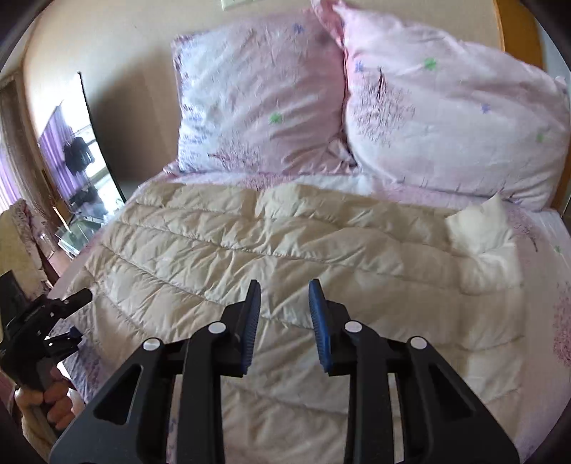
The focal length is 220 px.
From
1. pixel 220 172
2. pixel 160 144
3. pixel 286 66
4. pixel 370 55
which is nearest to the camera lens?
pixel 370 55

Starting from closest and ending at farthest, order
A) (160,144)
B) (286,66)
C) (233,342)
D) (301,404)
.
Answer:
(233,342), (301,404), (286,66), (160,144)

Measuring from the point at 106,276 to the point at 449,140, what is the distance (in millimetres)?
540

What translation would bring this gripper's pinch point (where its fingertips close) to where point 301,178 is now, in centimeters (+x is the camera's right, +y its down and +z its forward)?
(3.1, -14.4, 29.6)

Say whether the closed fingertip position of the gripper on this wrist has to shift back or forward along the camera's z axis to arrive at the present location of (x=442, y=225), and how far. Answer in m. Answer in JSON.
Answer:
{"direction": "forward", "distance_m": 0.060}

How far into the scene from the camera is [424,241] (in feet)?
0.565

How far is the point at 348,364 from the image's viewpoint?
0.064 metres

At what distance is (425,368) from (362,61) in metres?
0.421

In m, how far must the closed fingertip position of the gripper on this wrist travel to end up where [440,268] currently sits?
0.134

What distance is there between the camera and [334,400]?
0.336 feet

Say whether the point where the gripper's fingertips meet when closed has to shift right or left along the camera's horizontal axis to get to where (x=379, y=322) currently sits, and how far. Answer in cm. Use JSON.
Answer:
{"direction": "right", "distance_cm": 6.0}

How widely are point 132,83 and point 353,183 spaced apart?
0.826 metres

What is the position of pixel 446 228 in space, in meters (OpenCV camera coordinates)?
(0.172, -0.004, 0.188)

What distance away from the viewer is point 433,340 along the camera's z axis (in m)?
0.111

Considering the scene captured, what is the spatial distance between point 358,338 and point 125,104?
975 millimetres

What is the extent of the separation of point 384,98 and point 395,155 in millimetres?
106

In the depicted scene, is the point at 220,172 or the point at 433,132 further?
the point at 220,172

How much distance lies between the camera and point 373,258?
15.8cm

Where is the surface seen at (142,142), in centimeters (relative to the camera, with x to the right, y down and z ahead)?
(-55.9, -35.2, 67.4)

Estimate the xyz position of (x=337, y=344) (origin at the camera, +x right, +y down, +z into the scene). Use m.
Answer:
(0.019, 0.041, 0.071)

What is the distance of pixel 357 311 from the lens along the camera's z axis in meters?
0.132

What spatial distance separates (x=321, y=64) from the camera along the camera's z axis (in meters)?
0.322

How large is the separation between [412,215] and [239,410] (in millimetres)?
220

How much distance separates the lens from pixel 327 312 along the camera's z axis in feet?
0.298

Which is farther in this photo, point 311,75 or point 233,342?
point 311,75

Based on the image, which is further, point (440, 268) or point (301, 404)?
point (440, 268)

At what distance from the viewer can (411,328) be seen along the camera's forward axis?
0.393 feet
